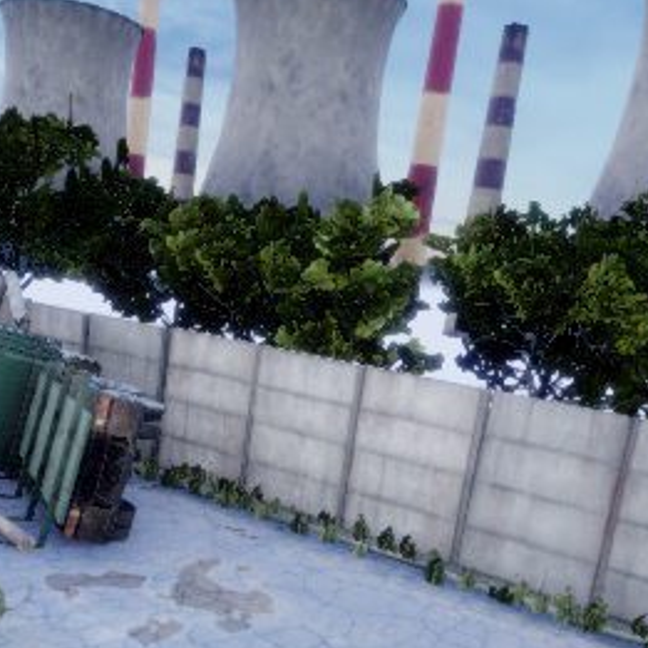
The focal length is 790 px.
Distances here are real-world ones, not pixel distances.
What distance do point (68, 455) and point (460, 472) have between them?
7.88m

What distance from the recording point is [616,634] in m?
14.0

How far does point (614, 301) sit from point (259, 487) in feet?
29.2

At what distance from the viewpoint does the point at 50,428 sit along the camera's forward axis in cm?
1499

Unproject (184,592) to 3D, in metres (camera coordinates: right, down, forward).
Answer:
(-2.39, 4.61, 12.89)

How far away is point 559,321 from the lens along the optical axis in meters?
19.8

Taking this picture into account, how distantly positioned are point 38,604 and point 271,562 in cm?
486

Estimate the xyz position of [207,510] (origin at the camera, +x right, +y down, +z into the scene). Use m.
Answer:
(-2.71, 4.33, 17.56)

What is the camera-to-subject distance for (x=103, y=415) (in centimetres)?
1398

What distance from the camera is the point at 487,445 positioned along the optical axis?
16.4 metres

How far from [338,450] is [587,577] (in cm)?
567

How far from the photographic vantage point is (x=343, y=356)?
65.5 feet

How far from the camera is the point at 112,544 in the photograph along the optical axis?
47.5 feet

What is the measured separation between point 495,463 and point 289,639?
629 cm

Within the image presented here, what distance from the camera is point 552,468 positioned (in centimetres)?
1574

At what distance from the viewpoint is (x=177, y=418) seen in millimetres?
20222

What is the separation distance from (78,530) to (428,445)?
7372 mm

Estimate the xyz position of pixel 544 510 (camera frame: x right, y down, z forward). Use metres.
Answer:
(4.23, 3.74, 15.71)
